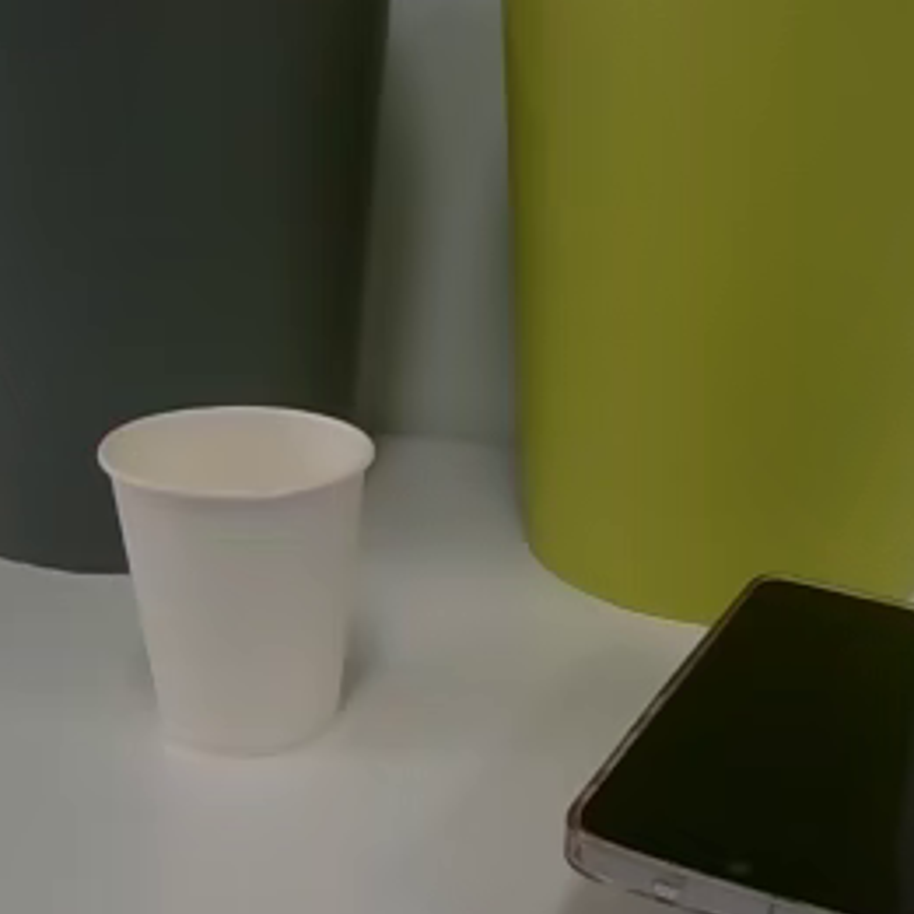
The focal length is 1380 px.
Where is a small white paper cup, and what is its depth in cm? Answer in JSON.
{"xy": [243, 558], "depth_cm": 35.0}
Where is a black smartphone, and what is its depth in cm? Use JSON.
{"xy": [817, 768], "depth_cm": 32.5}
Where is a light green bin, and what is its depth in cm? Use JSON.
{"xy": [775, 208], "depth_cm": 40.5}
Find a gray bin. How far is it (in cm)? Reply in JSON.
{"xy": [82, 138], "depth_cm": 40.5}
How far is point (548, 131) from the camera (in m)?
0.43
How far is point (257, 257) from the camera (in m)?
0.45
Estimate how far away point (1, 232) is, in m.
0.42
